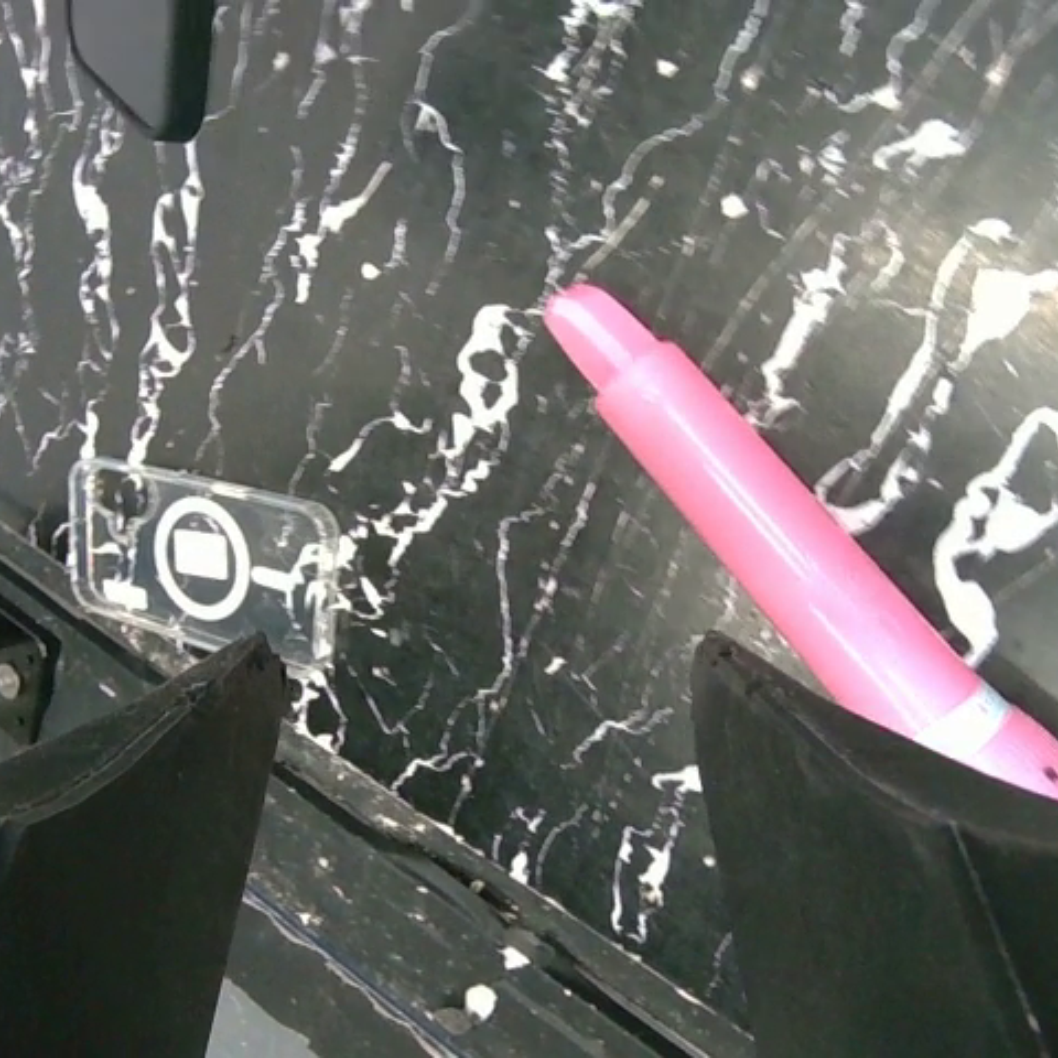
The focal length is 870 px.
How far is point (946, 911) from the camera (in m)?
0.066
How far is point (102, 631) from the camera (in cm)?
44.6
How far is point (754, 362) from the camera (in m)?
0.269
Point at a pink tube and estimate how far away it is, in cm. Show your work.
Pixel: (847, 618)
Edges: (772, 618), (853, 540)
Apparent span = sqrt((853 - 772)**2 + (618 - 540)**2) = 112 px
True span ~ 3.1 cm
Distance = focal length * true span / apparent span = 870 * 3.1 / 112 = 24.1 cm
